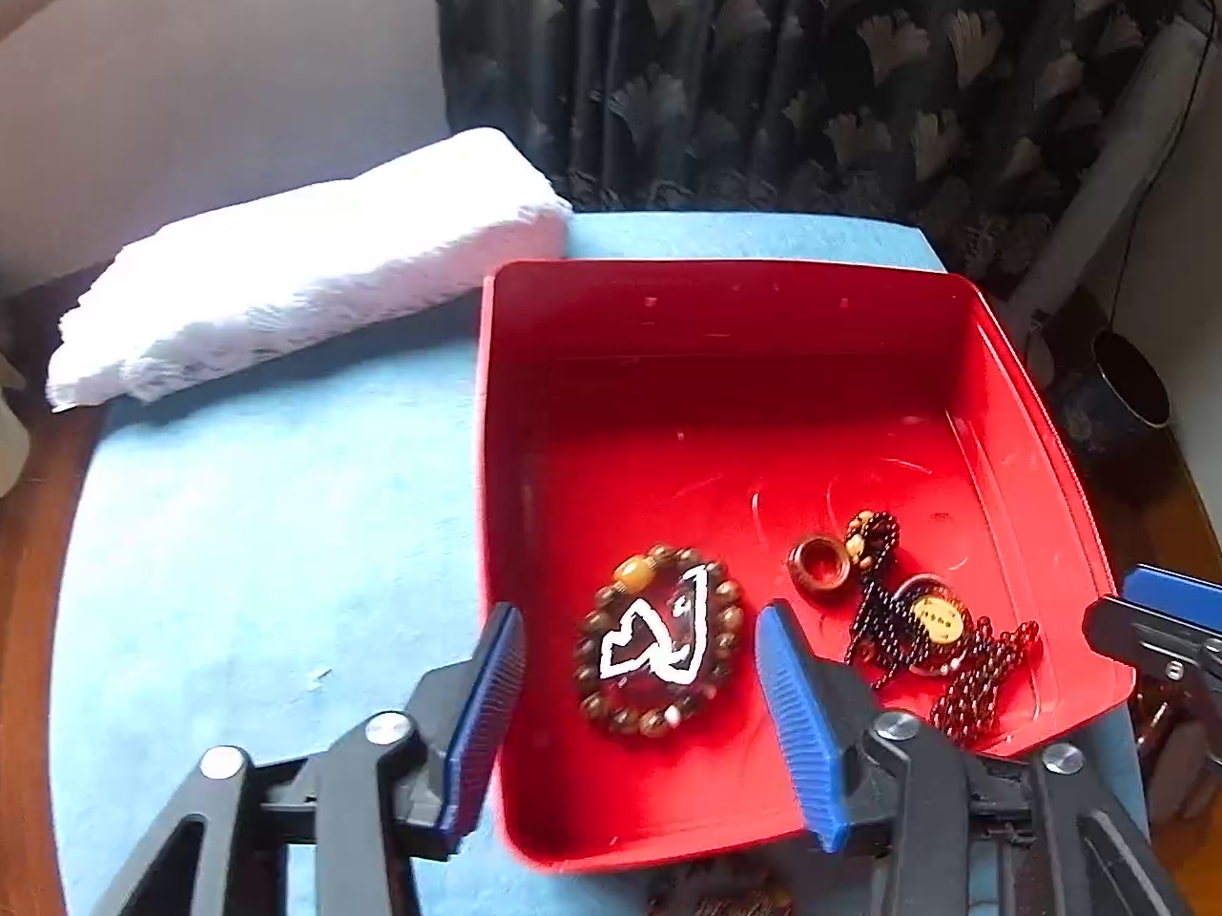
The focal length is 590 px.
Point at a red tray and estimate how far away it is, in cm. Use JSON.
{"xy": [727, 410], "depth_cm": 29.1}
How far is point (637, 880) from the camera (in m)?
0.18
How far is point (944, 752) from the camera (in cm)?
6.6
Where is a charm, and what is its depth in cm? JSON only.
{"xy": [658, 642], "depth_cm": 21.0}
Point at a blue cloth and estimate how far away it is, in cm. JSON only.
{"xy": [271, 552], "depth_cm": 22.7}
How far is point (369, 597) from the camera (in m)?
0.22
